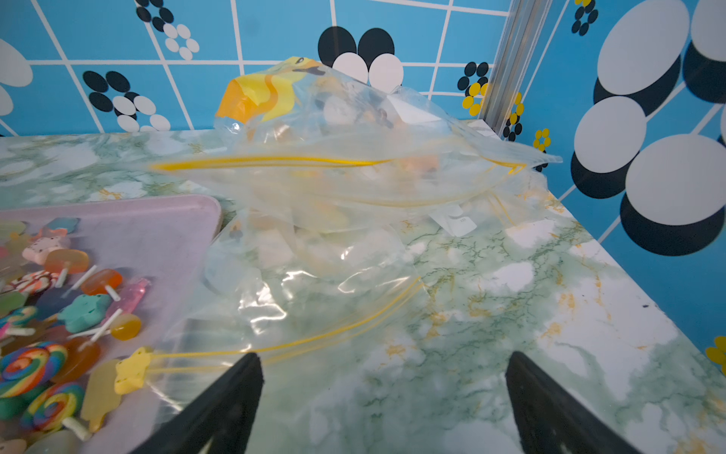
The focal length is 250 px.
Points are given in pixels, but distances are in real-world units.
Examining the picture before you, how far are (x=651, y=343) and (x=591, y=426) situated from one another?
20.0 cm

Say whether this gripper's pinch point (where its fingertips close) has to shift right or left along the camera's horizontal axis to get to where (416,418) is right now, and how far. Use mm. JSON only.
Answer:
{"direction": "right", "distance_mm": 23}

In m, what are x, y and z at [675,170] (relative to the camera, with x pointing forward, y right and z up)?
(0.235, 0.277, 0.045)

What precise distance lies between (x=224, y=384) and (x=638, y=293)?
304 millimetres

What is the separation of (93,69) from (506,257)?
0.549 metres

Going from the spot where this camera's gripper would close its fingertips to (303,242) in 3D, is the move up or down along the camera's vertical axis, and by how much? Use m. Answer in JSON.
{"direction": "up", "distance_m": 0.034}

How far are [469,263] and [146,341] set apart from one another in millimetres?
246

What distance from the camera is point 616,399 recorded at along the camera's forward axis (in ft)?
0.533

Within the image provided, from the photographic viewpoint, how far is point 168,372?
154mm

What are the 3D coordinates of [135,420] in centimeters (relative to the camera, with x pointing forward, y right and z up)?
(13.9, -13.3, -10.1)

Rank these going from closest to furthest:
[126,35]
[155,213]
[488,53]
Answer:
[155,213]
[126,35]
[488,53]

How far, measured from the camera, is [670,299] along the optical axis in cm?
24.6

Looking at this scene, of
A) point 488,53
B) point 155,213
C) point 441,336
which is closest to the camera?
point 441,336

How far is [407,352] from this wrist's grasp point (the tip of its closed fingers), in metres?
0.089

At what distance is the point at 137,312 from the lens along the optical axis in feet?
0.587

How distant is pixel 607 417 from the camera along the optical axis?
15.6 cm

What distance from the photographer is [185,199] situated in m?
0.249

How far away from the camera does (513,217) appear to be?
266 millimetres

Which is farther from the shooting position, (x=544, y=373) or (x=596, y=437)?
(x=544, y=373)

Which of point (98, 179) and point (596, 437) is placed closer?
point (596, 437)

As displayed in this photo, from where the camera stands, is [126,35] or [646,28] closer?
[646,28]

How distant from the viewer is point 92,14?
0.991ft

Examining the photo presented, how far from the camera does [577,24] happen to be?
318 millimetres

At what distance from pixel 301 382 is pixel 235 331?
59 millimetres

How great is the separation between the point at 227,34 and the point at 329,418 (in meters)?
0.426

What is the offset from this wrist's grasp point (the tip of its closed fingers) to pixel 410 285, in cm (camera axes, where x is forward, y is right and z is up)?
(11.3, 2.7, 0.2)

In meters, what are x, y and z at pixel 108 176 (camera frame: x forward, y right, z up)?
(0.278, -0.296, 0.047)
